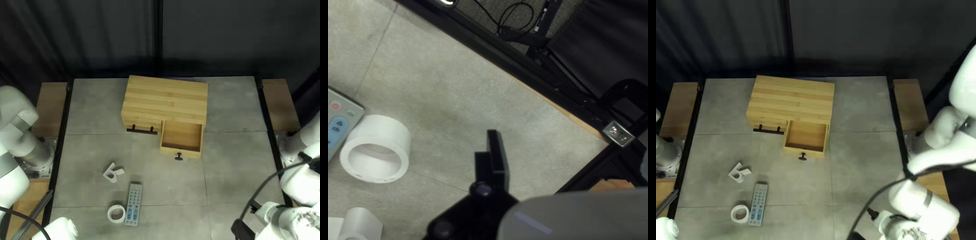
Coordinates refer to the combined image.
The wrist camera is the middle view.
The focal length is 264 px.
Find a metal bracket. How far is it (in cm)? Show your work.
Position in the image: (619, 134)
Edge pixels: (607, 125), (629, 143)
Apparent size = sqrt((629 - 607)^2 + (143 - 125)^2) = 28 px
True size ≈ 3.4 cm
Distance = focal length * true size / apparent size = 264 * 3.4 / 28 = 32.1 cm
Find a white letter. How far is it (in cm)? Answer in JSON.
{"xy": [366, 227], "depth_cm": 34.2}
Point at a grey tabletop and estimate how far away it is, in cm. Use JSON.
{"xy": [440, 88], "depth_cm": 26.7}
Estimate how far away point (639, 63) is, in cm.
71.9
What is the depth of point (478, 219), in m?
0.100
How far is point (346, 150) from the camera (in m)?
0.253
